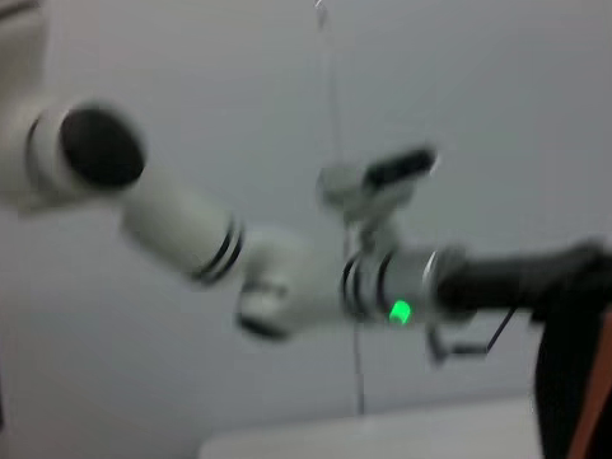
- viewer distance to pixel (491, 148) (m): 0.907
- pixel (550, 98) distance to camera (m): 0.911
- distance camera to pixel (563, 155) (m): 0.915
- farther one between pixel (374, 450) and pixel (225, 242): pixel (374, 450)
